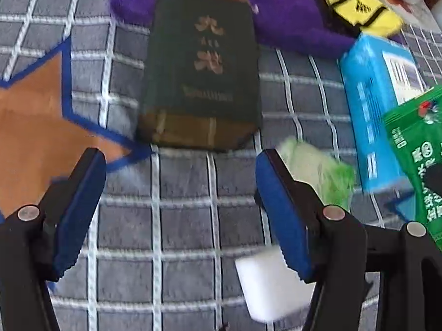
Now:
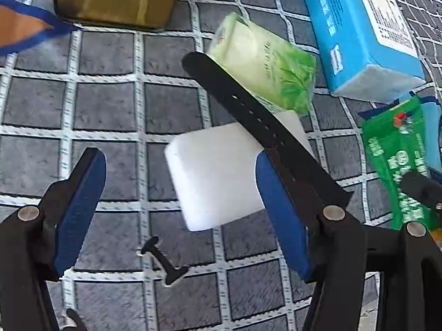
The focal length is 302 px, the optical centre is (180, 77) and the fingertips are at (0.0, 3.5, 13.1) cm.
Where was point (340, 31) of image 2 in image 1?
[378, 140]
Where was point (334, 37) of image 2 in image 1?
[372, 145]
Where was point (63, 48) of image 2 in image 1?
[144, 174]
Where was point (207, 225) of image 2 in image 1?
[267, 317]
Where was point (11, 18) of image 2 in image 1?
[89, 140]
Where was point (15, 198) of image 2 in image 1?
[113, 304]
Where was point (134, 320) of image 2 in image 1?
out of view
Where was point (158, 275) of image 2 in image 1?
out of view
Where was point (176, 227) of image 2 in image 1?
[241, 316]
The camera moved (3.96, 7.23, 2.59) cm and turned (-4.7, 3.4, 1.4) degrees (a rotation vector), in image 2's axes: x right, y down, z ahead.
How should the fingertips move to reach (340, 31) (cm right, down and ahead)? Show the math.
Same point in image 1: (378, 140)
Lens distortion: too large to triangulate
Depth by eye ≈ 21.5 cm
Right of the camera ≈ 12.8 cm
Down from the camera ≈ -3.7 cm
From the fingertips = (right, down, depth) - fingertips = (12.8, -3.7, 21.5) - (0.0, 3.5, 13.1) = (12.8, -7.2, 8.4) cm
Is that point where the fingertips would close? no
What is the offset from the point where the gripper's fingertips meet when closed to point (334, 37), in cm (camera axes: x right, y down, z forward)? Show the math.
Same point in image 1: (372, 145)
Lens distortion: too large to triangulate
Depth by eye ≈ 22.3 cm
Right of the camera ≈ 12.6 cm
Down from the camera ≈ -3.3 cm
From the fingertips = (right, down, depth) - fingertips = (12.6, -3.3, 22.3) - (0.0, 3.5, 13.1) = (12.6, -6.8, 9.2) cm
Is that point where the fingertips would close? no
